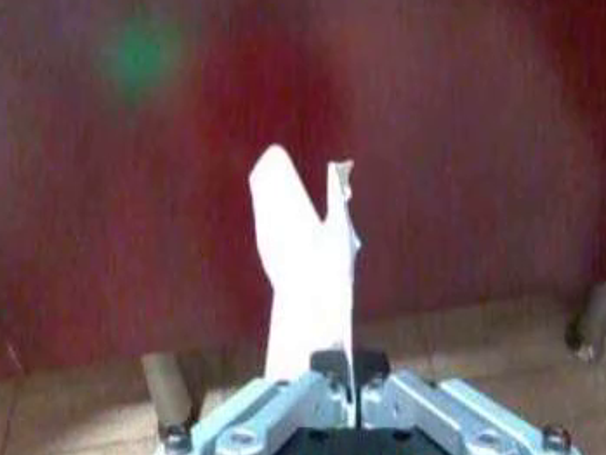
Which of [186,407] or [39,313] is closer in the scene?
[39,313]

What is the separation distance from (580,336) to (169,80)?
26.19 inches

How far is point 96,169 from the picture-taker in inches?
19.43

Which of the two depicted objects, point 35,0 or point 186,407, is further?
point 186,407

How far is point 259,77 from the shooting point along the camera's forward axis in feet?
1.518

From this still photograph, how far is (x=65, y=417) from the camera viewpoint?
82.5cm

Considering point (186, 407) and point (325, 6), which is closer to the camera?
point (325, 6)

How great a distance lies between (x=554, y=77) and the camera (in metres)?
0.498

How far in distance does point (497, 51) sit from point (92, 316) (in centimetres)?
44.3

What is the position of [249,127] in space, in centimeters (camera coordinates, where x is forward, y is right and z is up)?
(49.0, -4.6, 6.6)

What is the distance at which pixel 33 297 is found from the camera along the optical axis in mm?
569

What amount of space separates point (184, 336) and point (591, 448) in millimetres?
559

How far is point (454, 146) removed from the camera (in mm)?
529

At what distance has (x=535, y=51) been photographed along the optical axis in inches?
18.91

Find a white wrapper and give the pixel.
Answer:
(306,257)

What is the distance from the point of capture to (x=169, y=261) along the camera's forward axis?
1.856 feet

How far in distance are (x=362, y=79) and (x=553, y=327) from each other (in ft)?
1.822

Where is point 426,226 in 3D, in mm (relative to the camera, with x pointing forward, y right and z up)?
(585, 130, 1)
